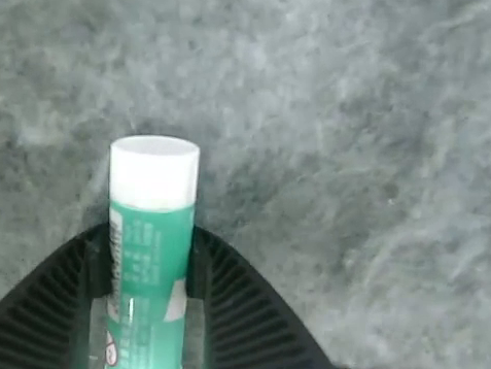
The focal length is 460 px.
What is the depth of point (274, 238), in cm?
11.9
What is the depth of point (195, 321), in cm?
12.4
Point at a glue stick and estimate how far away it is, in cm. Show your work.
Position in the image: (152, 168)
Opposite edges: (113, 274), (185, 276)
Size in the image = sqrt((185 - 113)^2 + (276 - 274)^2) = 72 px
Physical size: about 1.8 cm
Depth = focal length * physical size / size in the image = 460 * 1.8 / 72 = 11.5 cm
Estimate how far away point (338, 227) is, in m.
0.12
